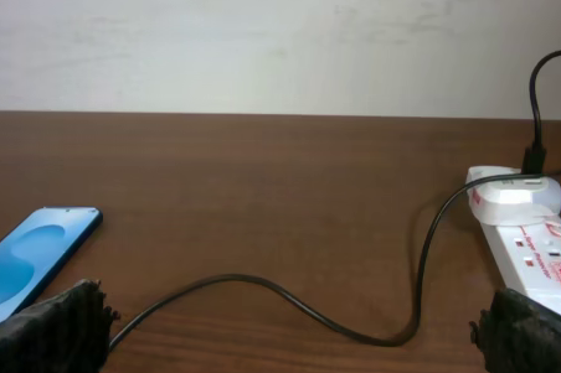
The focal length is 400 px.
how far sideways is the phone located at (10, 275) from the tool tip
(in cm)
Close to 23.9 centimeters left.
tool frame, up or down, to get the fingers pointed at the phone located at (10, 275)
It's down in the gripper's frame.
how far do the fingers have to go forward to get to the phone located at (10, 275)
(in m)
0.185 meters.
